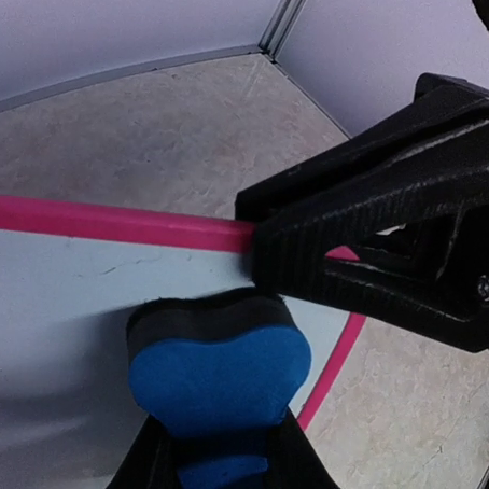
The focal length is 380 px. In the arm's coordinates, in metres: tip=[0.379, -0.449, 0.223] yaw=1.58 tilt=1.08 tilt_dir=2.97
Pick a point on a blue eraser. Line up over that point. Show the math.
Blue eraser: at (219, 368)
Spot straight below the gripper: (218, 419)
Offset right in the picture ≈ -0.010 m
Offset up in the picture ≈ 0.007 m
Picture right, in the arm's axes = (cos(yaw), sin(yaw)) = (cos(1.58), sin(1.58)) = (-0.009, 1.000)
Picture up, in the arm's axes = (-sin(yaw), cos(yaw)) = (-1.000, -0.009)
Move = offset right · picture right + offset up · picture up = -0.010 · (-0.009, 1.000) + 0.007 · (-1.000, -0.009) = (-0.007, -0.010) m
Target = tip + move = (0.379, -0.449) + (-0.007, -0.010) = (0.372, -0.459) m
Length of the move = √((-0.007)² + (-0.010)²) = 0.012 m
Lined up before moving (within 0.02 m)? 0.012 < 0.02, so yes
